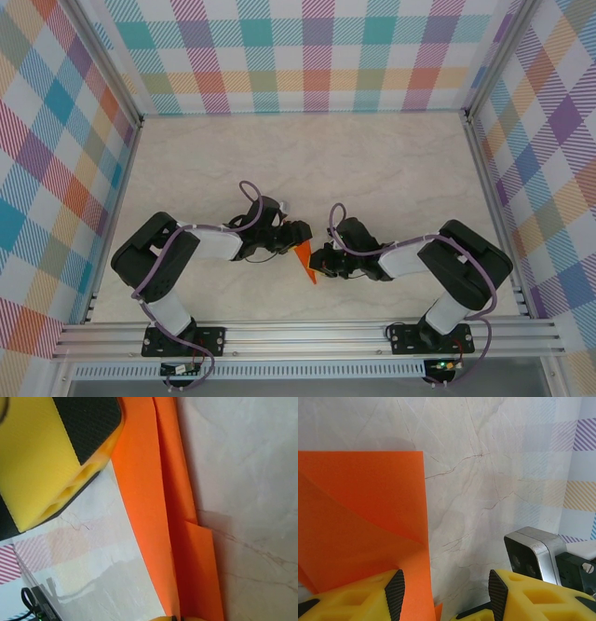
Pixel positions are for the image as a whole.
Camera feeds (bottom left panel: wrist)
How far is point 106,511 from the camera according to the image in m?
0.130

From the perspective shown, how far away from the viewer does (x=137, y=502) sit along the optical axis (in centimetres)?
9.5

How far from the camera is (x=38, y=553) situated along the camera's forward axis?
340 mm

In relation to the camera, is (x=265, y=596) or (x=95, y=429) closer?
(x=265, y=596)

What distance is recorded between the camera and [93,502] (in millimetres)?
142

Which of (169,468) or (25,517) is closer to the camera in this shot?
(169,468)

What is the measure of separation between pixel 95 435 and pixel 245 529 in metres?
0.054

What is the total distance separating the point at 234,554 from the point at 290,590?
0.052 feet

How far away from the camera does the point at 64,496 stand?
111 millimetres

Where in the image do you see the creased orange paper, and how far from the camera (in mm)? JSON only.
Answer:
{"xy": [163, 496], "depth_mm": 82}

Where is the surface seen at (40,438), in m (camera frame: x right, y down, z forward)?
(-0.035, -0.023, 0.095)

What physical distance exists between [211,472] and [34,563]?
0.391m

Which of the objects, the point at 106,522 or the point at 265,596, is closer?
the point at 265,596

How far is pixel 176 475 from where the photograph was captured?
0.075 m

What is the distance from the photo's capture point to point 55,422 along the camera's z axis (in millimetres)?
92

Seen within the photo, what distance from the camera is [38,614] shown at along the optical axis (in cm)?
39.3

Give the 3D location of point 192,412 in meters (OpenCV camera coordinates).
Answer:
(0.011, -0.023, 0.069)

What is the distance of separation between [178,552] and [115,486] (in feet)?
0.146
